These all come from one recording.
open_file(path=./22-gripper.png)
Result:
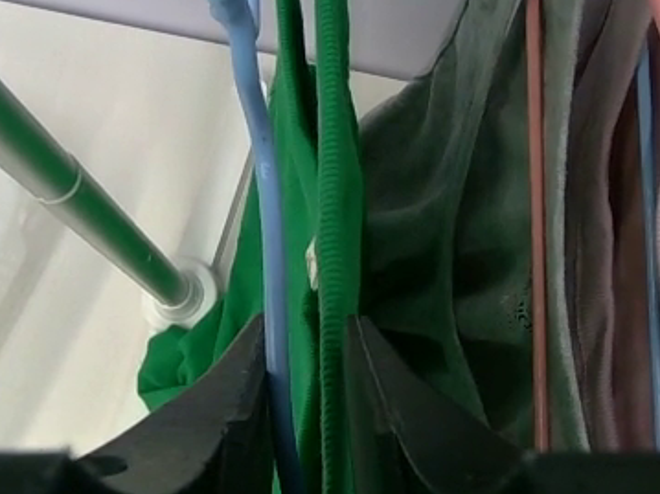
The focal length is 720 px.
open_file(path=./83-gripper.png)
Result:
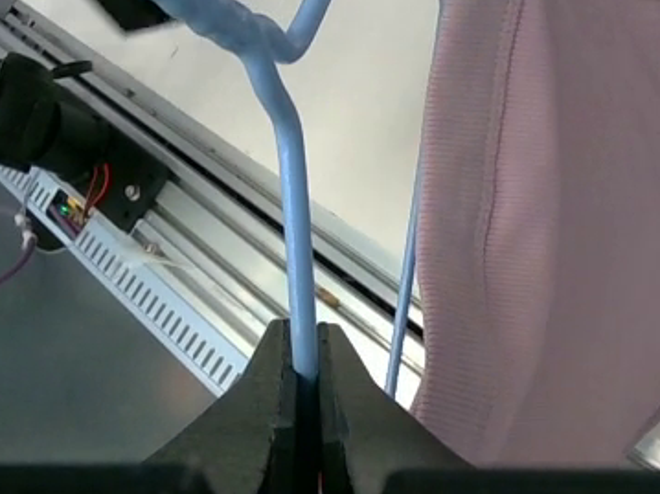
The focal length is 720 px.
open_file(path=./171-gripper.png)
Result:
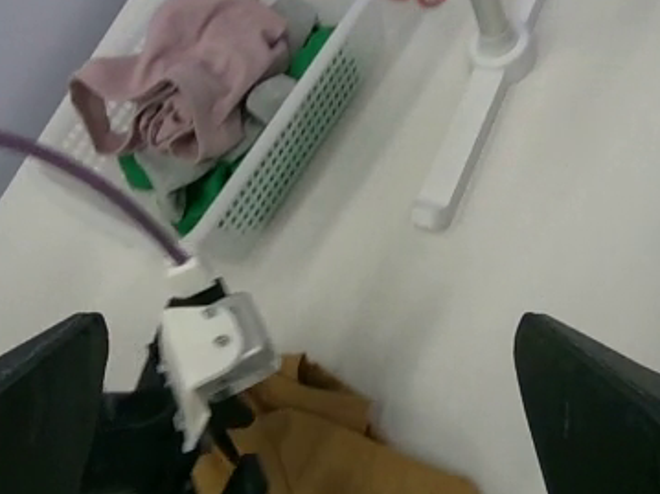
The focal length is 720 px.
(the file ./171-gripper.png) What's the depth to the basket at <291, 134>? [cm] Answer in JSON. {"estimate_cm": 63.1}
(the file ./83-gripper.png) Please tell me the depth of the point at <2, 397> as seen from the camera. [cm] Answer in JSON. {"estimate_cm": 67.0}
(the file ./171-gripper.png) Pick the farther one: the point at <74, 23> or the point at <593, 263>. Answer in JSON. {"estimate": "point at <74, 23>"}
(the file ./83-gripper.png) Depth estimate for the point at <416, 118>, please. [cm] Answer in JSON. {"estimate_cm": 53.5}
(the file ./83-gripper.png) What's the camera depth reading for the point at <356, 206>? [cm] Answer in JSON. {"estimate_cm": 54.2}
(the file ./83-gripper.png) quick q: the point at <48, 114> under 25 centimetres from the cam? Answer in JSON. {"estimate": false}
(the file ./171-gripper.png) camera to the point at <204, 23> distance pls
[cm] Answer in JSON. {"estimate_cm": 64.8}
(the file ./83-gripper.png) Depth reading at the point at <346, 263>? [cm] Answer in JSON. {"estimate_cm": 53.8}
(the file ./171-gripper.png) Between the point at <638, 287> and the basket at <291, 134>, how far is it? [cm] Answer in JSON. {"estimate_cm": 30.7}
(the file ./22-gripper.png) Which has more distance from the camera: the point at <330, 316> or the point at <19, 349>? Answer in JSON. {"estimate": "point at <19, 349>"}
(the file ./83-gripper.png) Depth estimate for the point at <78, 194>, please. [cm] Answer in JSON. {"estimate_cm": 67.8}
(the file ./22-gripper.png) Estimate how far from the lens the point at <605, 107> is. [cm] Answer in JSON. {"estimate_cm": 23.5}
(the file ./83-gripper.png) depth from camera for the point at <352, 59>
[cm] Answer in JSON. {"estimate_cm": 57.2}
